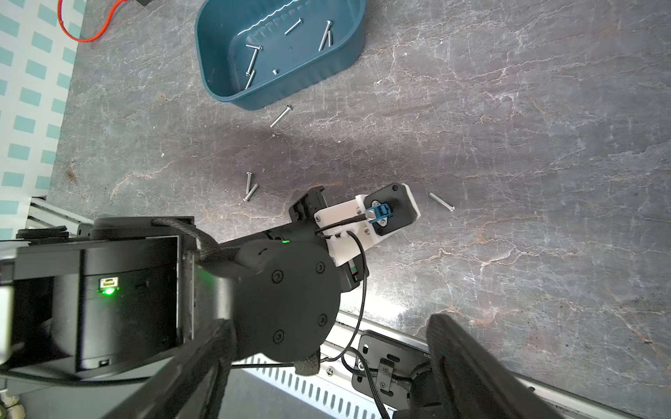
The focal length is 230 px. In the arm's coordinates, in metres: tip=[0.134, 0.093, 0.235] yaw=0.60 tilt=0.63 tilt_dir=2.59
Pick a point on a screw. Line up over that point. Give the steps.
Screw: pixel (329, 22)
Going straight down, the gripper lands at: (379, 262)
Offset right in the picture: about -0.069 m
Offset up in the picture: about 0.325 m
Picture right, in the arm's axes = (cos(yaw), sin(yaw)) = (cos(0.60), sin(0.60)) = (0.825, 0.565)
Picture up, in the arm's axes = (-sin(yaw), cos(yaw)) = (-0.565, 0.825)
Move = offset right * picture right + offset up * picture up = -0.069 * (0.825, 0.565) + 0.325 * (-0.565, 0.825) = (-0.241, 0.229) m
Goal = tip + move = (0.134, 0.093) + (-0.241, 0.229) = (-0.107, 0.322) m
Length of the move = sqrt((-0.241)^2 + 0.229^2) = 0.332 m
Lined up to begin with (within 0.02 m)? 0.332 >= 0.02, so no
